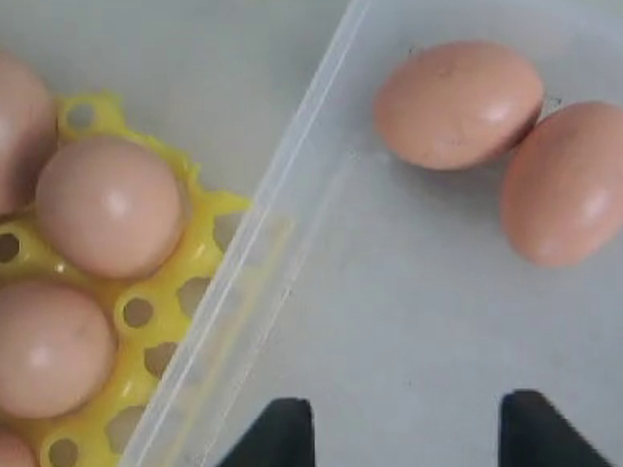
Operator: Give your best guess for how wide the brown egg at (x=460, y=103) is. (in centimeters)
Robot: 5.5 cm
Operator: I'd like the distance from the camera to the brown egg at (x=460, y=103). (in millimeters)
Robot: 254 mm
